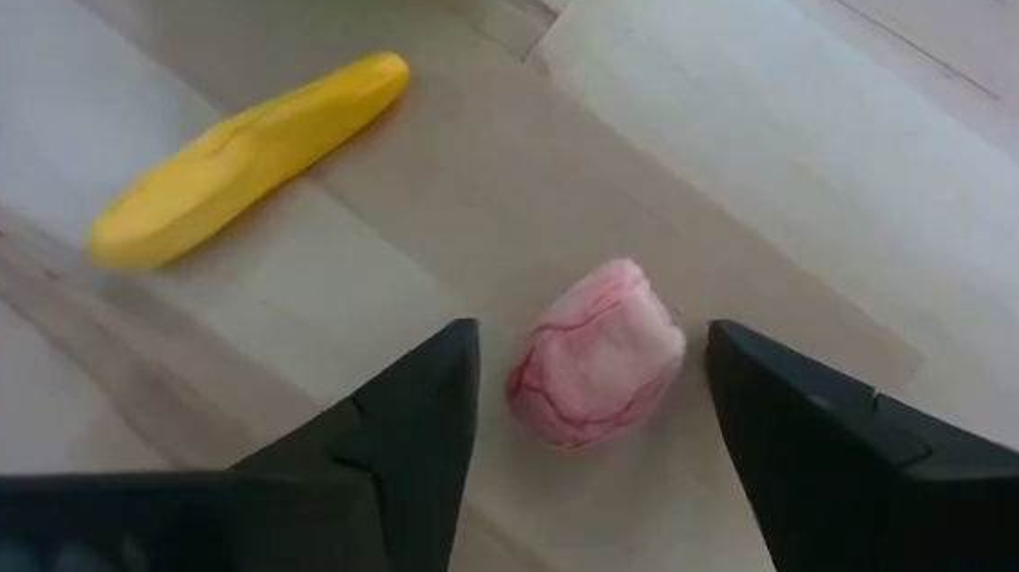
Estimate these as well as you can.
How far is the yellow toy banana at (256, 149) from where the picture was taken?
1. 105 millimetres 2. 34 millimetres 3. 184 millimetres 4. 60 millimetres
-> 1
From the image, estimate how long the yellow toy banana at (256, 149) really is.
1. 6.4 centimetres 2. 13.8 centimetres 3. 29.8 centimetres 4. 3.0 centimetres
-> 1
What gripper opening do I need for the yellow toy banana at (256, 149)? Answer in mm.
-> 14 millimetres.
